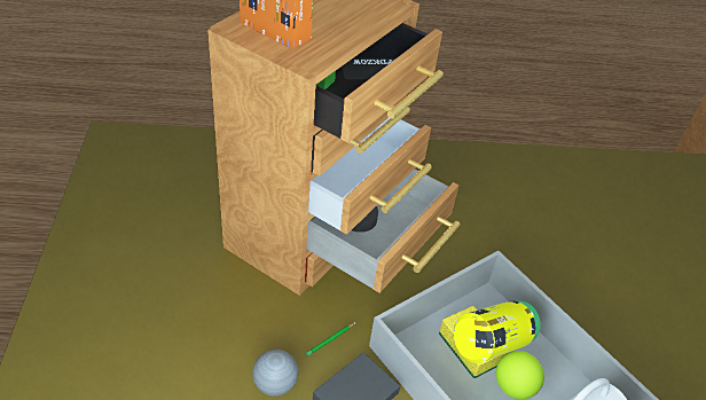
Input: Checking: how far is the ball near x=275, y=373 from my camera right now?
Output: 38.7 inches
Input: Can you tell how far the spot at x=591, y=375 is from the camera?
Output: 42.4 inches
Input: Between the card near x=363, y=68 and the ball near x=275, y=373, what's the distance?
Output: 18.0 inches
